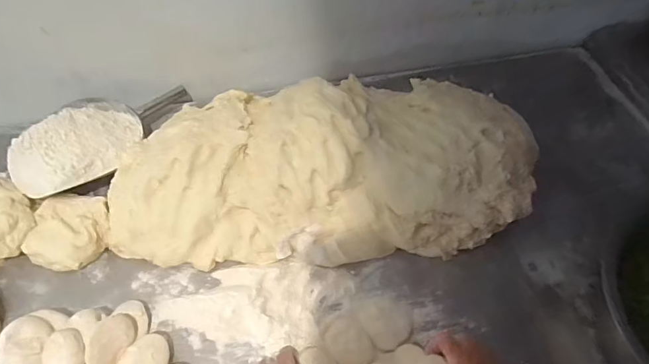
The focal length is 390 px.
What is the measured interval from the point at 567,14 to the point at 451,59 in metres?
0.250

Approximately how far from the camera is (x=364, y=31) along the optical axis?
2.464 ft

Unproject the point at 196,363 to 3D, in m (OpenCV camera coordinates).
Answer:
(-0.173, 0.246, 0.514)

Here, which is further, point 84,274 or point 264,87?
point 264,87

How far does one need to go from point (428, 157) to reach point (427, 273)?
177 millimetres

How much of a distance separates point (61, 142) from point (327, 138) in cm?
41.0

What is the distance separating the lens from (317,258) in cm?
57.4

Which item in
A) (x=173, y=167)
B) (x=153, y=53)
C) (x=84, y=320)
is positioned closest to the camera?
(x=84, y=320)

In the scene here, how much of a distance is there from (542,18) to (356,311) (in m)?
0.698

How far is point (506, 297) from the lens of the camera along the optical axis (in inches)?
22.98

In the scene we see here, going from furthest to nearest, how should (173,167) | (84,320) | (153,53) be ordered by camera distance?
1. (153,53)
2. (173,167)
3. (84,320)

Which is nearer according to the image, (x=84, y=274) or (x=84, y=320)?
(x=84, y=320)

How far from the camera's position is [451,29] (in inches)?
31.21

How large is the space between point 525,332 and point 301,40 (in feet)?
2.005

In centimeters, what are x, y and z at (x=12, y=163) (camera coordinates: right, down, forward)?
(-48.0, -2.8, 59.6)

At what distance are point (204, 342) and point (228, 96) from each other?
38.7 centimetres

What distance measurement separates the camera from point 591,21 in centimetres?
86.1

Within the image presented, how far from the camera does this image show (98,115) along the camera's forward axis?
2.197 feet

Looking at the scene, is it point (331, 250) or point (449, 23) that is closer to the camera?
point (331, 250)

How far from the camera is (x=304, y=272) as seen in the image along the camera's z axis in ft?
1.860

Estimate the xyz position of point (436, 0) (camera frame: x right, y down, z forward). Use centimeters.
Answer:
(20.2, -32.6, 74.3)

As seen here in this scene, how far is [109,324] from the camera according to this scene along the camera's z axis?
484 millimetres

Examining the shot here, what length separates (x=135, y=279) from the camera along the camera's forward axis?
1.881 ft
